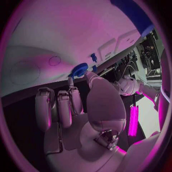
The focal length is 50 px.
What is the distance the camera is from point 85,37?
0.06 metres

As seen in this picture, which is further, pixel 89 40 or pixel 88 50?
pixel 88 50

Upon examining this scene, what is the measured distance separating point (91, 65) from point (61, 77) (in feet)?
0.43

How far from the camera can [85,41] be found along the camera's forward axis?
0.231 feet

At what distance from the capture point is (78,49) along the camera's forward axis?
0.09 metres

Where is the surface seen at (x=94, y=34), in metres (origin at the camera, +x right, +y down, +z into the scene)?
(0.017, -0.069, 0.063)

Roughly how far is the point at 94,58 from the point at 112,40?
0.215ft

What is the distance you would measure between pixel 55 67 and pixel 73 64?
1.96 inches

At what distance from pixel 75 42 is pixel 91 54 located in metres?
0.07

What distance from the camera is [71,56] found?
91 millimetres

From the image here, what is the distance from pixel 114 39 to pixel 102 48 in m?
0.04

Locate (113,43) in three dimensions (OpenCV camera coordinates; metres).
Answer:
(0.076, -0.091, 0.096)

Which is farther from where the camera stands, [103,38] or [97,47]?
[97,47]

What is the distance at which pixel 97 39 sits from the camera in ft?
0.25

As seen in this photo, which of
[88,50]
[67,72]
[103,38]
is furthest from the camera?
[67,72]

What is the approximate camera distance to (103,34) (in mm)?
66

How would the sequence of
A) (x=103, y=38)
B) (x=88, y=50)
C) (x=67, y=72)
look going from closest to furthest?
(x=103, y=38) < (x=88, y=50) < (x=67, y=72)

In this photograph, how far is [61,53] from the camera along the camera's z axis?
0.07 meters

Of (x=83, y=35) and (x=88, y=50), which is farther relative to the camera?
(x=88, y=50)

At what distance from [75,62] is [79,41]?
0.201 ft

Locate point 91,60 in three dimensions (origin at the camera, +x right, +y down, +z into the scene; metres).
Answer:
(0.022, -0.072, 0.159)

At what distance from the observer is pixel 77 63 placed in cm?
13.2

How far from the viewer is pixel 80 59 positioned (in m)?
0.12
